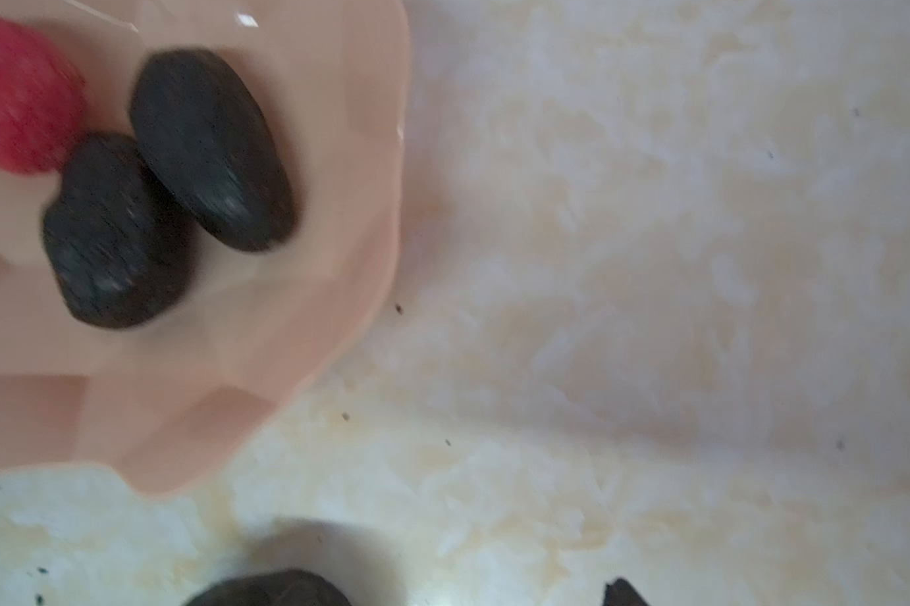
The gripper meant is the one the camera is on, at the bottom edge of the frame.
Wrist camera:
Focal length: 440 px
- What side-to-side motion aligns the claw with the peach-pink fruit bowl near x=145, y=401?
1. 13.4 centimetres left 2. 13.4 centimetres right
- 1.
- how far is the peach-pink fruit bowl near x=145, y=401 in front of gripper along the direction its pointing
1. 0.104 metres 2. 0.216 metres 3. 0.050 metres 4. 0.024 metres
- 1.
